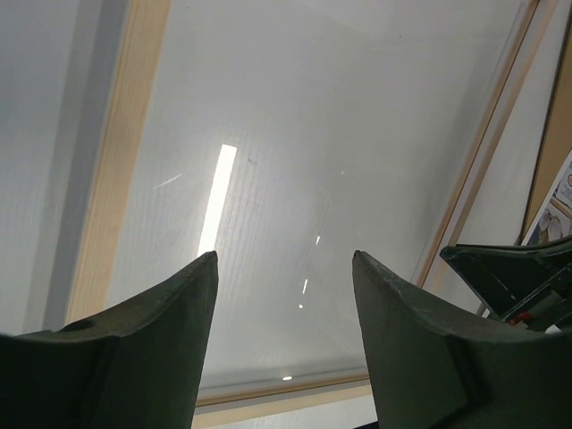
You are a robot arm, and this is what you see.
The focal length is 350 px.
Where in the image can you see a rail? (x=125, y=161)
